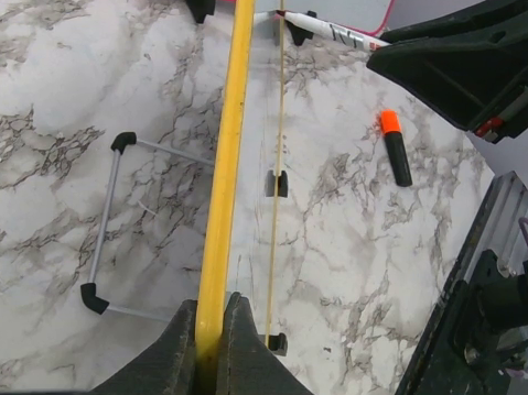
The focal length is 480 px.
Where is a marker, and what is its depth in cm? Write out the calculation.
Position in the image: (388, 117)
Edges: (387, 110), (404, 186)
Size in pixels = sqrt((404 - 387)**2 + (186 - 110)**2) = 78 px
Real size ~ 10.8 cm
Distance = focal length * real size / size in pixels = 480 * 10.8 / 78 = 66.5 cm
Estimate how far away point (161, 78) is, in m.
0.453
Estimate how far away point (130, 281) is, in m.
0.369
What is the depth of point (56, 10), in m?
0.410
